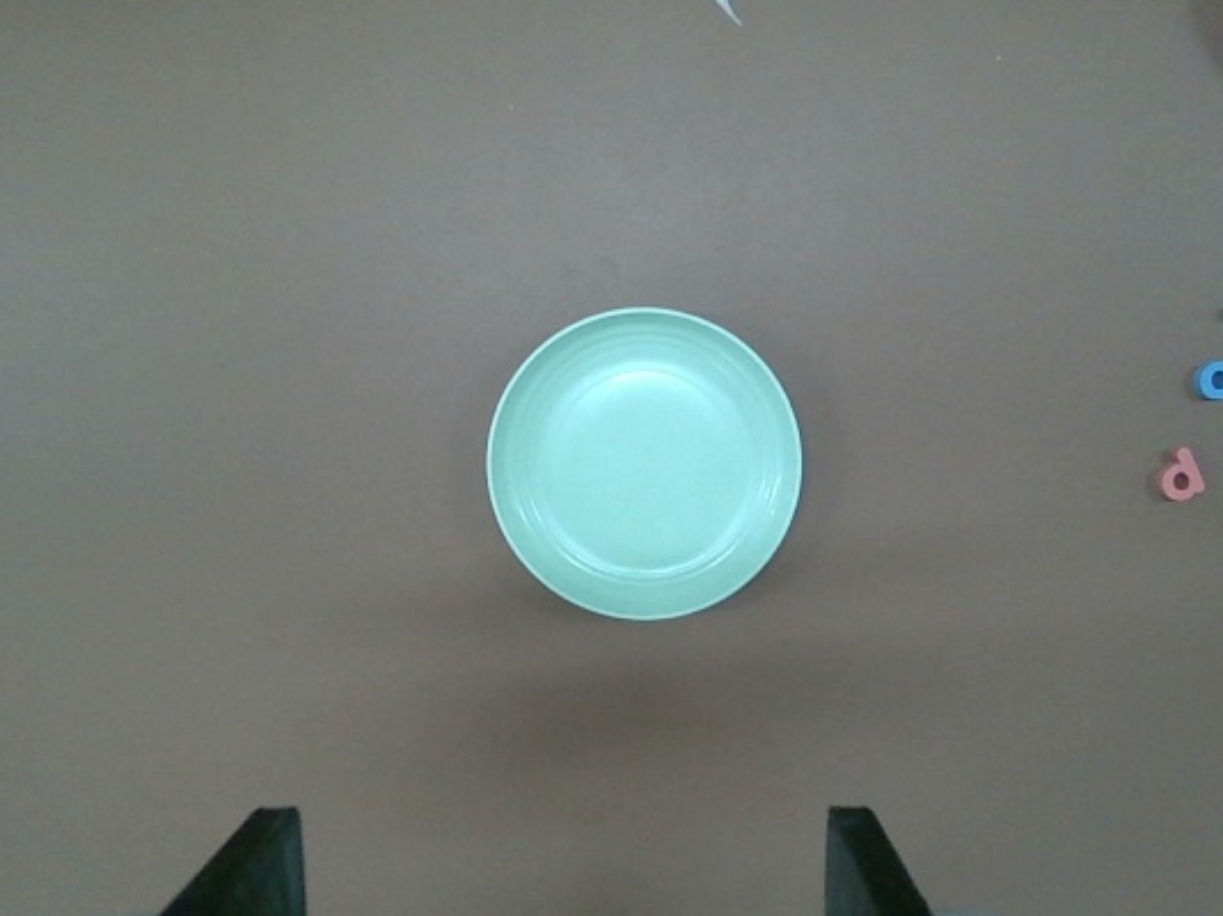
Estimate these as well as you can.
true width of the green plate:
196 millimeters.
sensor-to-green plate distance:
577 millimeters.
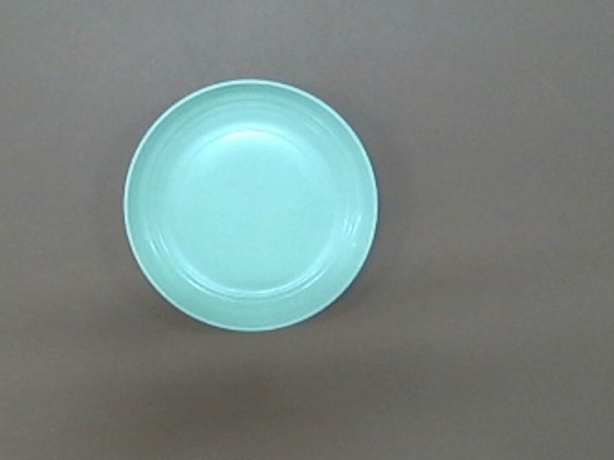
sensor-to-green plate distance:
573 millimeters.
